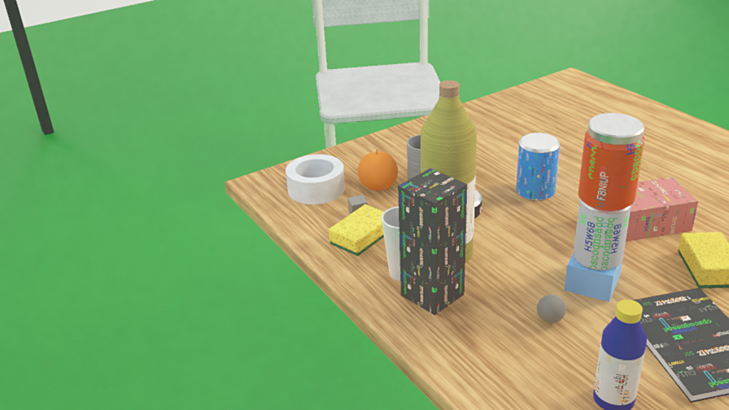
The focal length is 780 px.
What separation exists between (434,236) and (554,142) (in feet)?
1.40

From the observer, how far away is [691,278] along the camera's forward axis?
1243 mm

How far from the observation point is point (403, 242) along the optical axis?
1.18 meters

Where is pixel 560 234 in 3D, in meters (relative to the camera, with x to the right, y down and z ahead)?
(0.346, 0.052, 1.364)

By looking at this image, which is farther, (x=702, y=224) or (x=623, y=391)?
(x=702, y=224)

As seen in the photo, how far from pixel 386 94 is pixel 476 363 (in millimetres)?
1705

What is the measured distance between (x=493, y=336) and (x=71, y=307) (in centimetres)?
178.0

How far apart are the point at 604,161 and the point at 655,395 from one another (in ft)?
1.06

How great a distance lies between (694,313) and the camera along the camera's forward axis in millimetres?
1151

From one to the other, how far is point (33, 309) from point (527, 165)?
1792 millimetres

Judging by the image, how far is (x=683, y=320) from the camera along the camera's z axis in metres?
1.14

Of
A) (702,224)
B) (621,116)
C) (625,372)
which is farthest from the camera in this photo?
(702,224)

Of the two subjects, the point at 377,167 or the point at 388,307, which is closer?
the point at 388,307

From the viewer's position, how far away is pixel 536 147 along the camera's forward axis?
141.0 cm

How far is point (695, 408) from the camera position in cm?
101.3

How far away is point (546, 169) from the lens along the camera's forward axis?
1422mm

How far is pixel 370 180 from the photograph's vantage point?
148.3 centimetres

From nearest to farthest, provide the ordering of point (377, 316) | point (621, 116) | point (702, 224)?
point (621, 116), point (377, 316), point (702, 224)

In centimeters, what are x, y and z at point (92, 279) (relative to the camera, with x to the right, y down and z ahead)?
(-92.4, 25.3, 263.1)

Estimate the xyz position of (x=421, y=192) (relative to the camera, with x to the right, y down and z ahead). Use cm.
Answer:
(8.1, -1.8, 111.1)

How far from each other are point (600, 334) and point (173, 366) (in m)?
1.46

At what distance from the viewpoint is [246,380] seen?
218.9 centimetres

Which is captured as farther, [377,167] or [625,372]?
[377,167]
